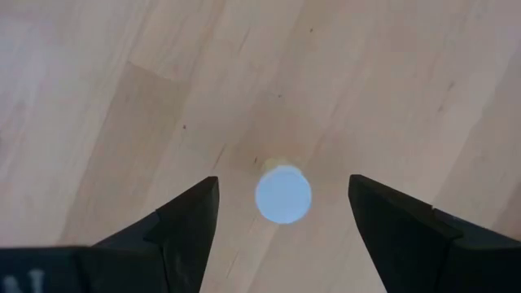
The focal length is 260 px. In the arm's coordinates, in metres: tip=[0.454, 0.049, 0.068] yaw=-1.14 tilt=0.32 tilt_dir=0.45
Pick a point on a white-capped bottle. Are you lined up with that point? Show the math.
White-capped bottle: pixel (283, 194)
Where the gripper would land: (281, 181)
Gap right in the picture ~ 0.001 m
Gap up in the picture ~ -0.006 m
Picture right, in the arm's axes = (cos(yaw), sin(yaw)) = (cos(-1.14), sin(-1.14)) = (0.418, -0.909)
Picture up, in the arm's axes = (-sin(yaw), cos(yaw)) = (0.909, 0.418)
Move = gap right * picture right + gap up * picture up = 0.001 * (0.418, -0.909) + (-0.006) * (0.909, 0.418) = (-0.005, -0.003) m
New position = tip + move = (0.454, 0.049) + (-0.005, -0.003) = (0.449, 0.046) m
Length of the move = sqrt((-0.005)**2 + (-0.003)**2) = 0.006 m
Lined up (within 0.02 m)? 0.006 < 0.02, so yes
